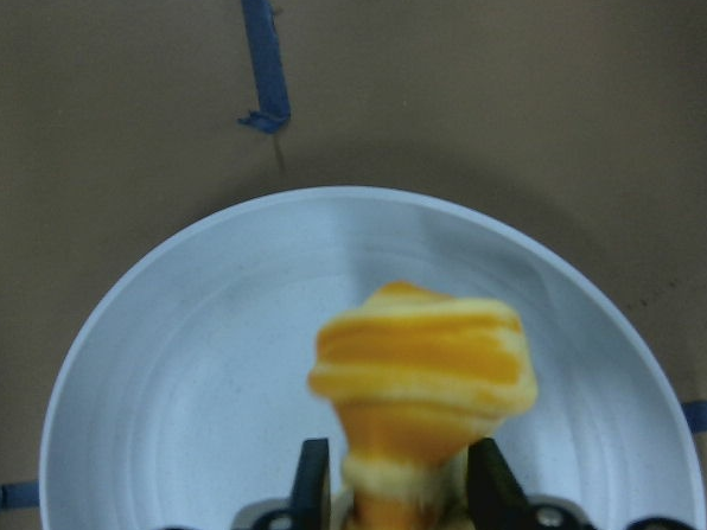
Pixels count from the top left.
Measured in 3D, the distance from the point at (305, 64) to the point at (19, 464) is 18.7 cm.
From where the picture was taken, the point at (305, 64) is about 18.2 cm away.
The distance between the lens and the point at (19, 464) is 21.4 cm.
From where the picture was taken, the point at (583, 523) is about 11.0 cm away.
